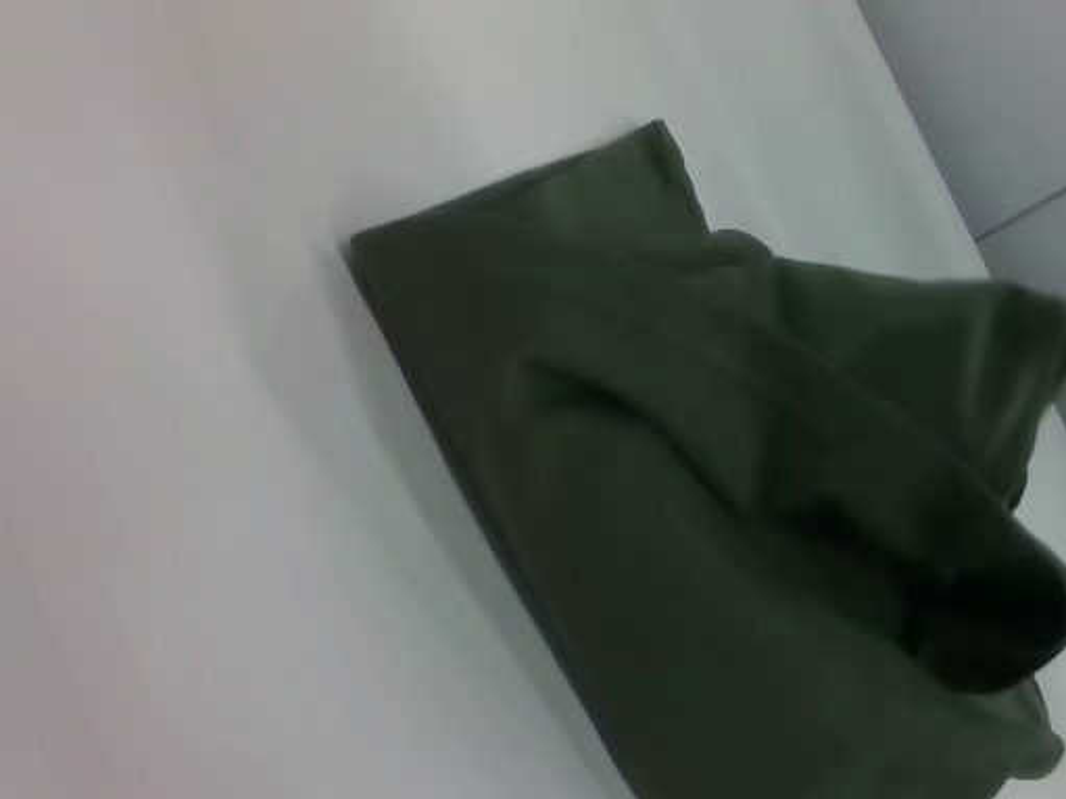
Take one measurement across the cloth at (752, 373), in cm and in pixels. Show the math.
Physical size ≈ 26.9 cm
Edges: (621, 140), (991, 798)
Size in the image = √((991 − 621)² + (798 − 140)²) = 755 px
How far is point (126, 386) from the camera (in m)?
0.259
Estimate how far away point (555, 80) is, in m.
0.457
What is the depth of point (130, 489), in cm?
25.0
